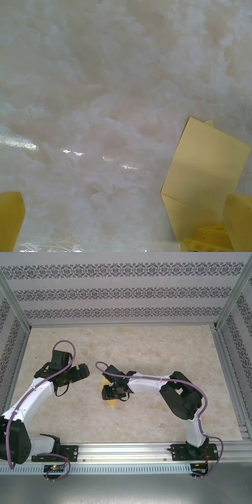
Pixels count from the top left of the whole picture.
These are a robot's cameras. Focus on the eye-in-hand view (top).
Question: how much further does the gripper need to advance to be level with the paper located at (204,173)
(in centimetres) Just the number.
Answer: 13.5

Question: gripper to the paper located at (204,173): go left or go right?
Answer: right

